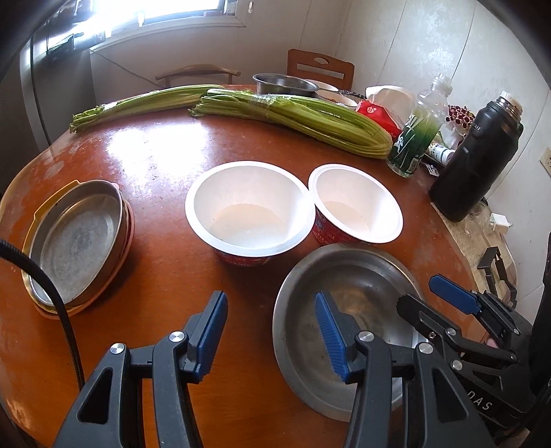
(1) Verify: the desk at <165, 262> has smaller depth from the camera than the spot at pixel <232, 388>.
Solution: Nope
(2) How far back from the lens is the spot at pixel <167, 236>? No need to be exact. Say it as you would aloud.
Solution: Twenty centimetres
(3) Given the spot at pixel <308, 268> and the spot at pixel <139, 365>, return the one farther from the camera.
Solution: The spot at pixel <308, 268>
